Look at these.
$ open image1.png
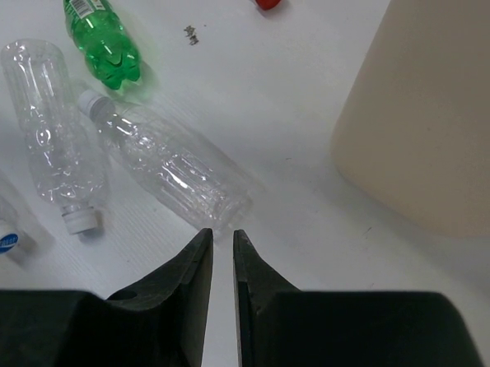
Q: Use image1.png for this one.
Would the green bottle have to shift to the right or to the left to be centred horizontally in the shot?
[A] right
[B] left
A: A
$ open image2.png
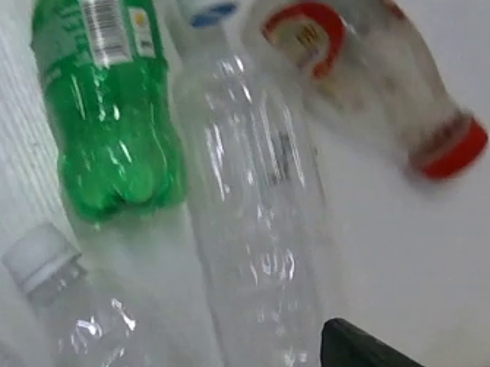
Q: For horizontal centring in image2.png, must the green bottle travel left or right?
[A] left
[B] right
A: B
